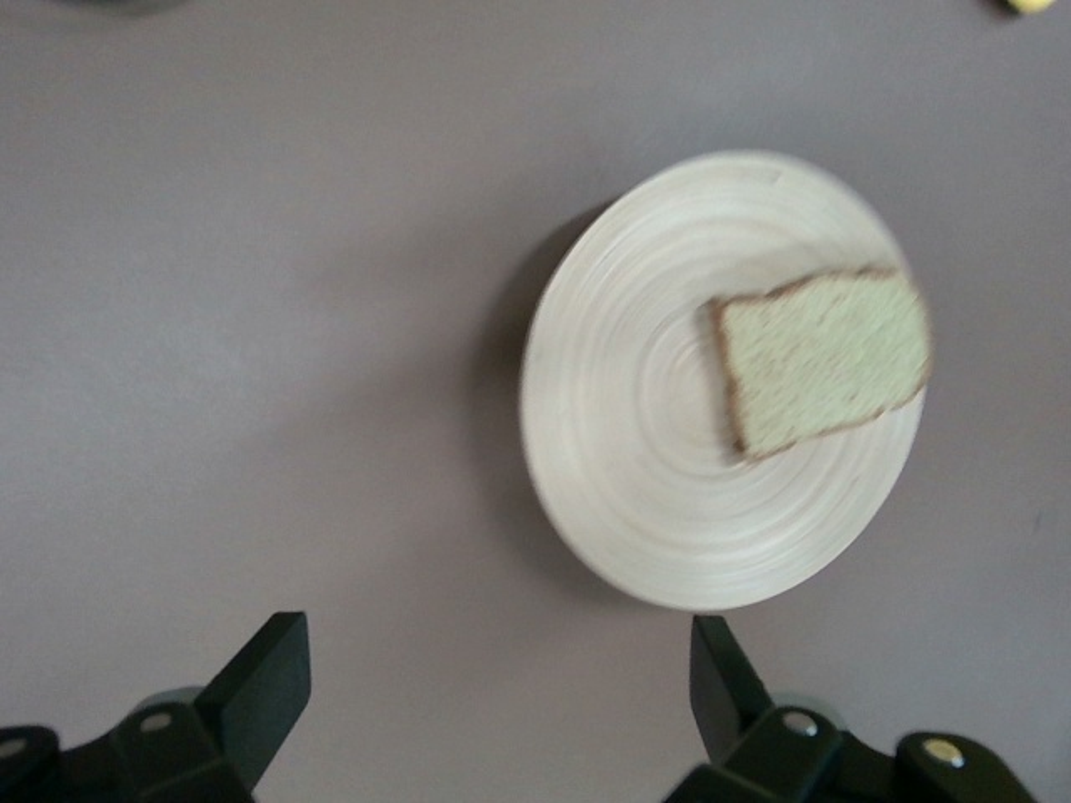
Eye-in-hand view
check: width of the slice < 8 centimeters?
no

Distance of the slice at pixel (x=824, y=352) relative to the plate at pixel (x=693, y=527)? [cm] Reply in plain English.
Taking depth into account, the plate at pixel (x=693, y=527) and the slice at pixel (x=824, y=352) are 15.2 centimeters apart.

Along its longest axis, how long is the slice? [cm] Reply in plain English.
The longest measurement of the slice is around 15.1 centimeters.

